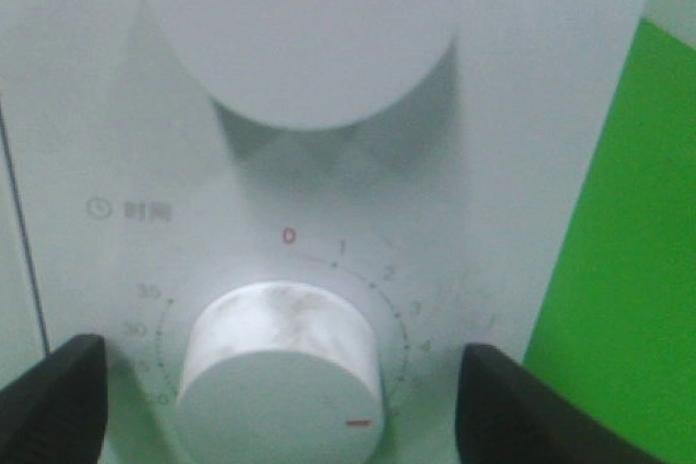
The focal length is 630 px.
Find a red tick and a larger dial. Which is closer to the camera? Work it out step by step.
Red tick: pixel (360, 422), depth ~ 11.2 cm
Larger dial: pixel (303, 25), depth ~ 7.7 cm
Compare the depths: 7.7 < 11.2
Closer to the camera: larger dial
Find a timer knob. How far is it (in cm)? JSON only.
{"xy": [280, 380], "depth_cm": 10.7}
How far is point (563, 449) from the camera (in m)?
0.085
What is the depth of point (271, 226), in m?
0.109
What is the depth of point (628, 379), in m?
0.272
